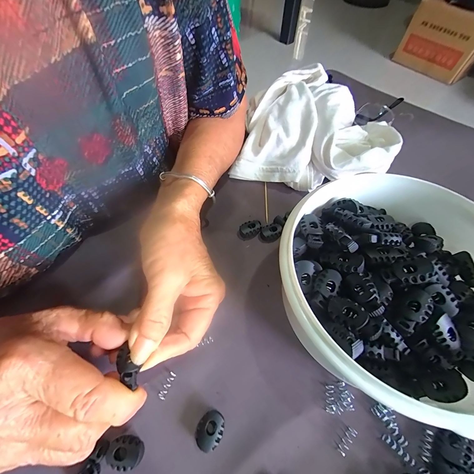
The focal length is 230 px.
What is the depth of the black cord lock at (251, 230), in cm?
24.9
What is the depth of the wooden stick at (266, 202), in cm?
27.4
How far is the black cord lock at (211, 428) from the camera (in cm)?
16.3
